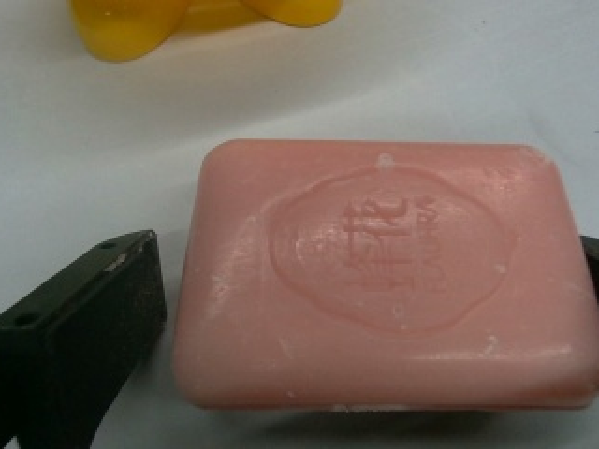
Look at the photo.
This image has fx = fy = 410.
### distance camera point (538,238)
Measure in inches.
2.7 in.

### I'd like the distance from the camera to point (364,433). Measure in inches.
3.4 in.

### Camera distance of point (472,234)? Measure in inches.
2.7 in.

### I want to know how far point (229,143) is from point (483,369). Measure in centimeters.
5.9 cm.

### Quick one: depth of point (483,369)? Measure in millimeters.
61 mm.

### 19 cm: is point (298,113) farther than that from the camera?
No.

